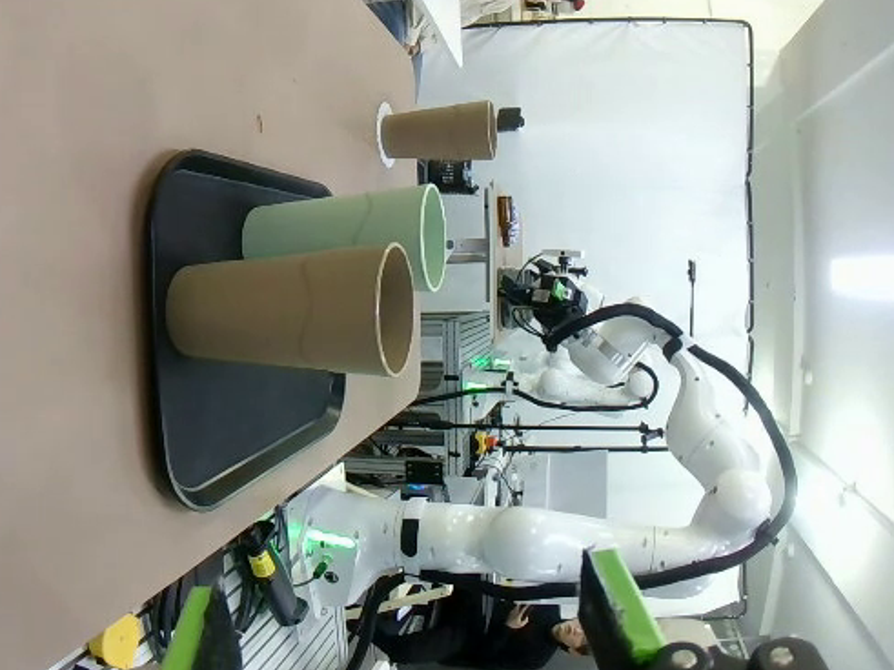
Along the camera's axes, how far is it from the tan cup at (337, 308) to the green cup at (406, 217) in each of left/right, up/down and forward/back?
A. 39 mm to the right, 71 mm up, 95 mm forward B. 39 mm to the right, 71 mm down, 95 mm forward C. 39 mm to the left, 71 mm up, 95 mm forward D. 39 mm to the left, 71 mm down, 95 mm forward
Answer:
A. 39 mm to the right, 71 mm up, 95 mm forward
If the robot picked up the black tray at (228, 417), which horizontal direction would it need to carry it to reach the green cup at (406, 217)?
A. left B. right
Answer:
B. right
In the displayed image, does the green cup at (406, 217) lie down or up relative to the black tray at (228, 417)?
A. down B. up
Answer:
B. up
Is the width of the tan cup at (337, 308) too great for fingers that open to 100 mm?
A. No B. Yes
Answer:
A. No
